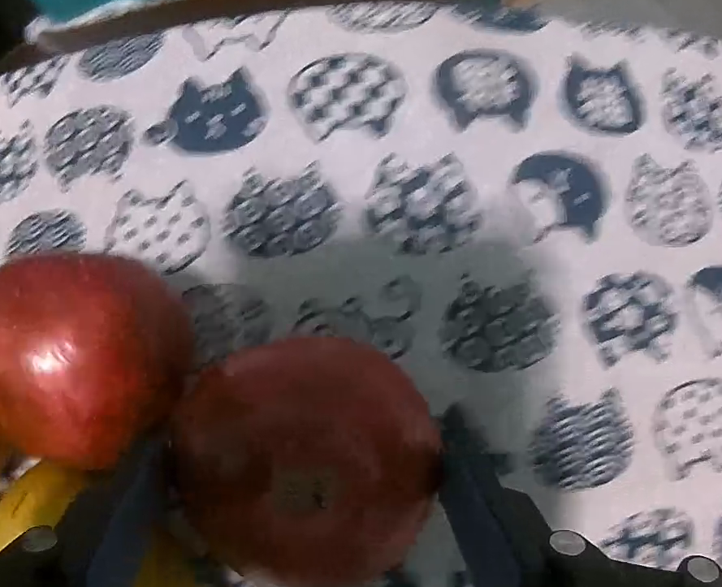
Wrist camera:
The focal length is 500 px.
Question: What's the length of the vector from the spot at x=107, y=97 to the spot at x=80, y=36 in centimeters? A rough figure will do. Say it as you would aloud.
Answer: nineteen centimetres

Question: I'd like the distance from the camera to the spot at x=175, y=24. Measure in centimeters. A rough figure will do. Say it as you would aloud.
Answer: thirty-one centimetres

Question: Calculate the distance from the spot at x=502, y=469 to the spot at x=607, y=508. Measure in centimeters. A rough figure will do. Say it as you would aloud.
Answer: four centimetres

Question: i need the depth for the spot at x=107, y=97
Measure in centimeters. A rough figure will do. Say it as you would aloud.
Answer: eighteen centimetres

